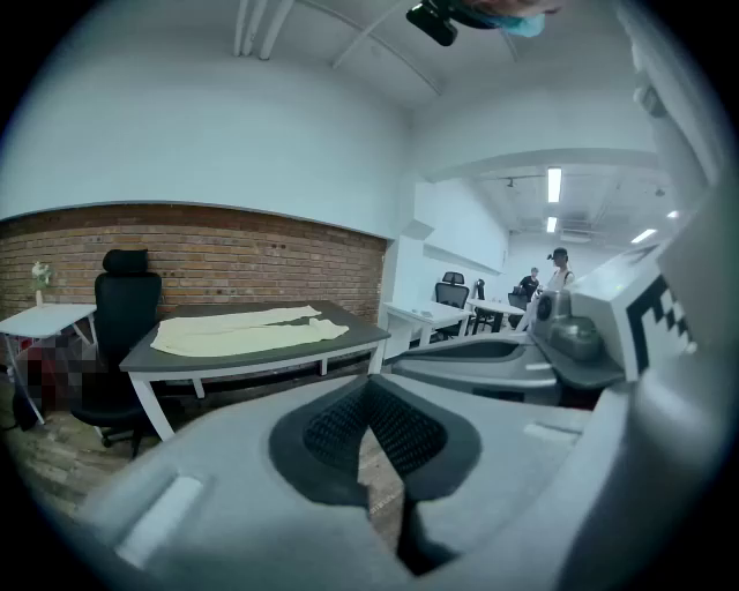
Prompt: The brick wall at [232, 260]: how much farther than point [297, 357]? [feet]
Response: My estimate is 1.3ft.

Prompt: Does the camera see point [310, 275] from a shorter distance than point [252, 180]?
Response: No

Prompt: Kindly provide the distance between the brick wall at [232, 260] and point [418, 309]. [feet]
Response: That's roughly 5.2ft.

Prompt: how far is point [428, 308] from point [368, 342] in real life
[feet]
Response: My estimate is 3.4ft.

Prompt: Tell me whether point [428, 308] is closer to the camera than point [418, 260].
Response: Yes

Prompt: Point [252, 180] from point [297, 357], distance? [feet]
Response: Best guess: 3.7ft.

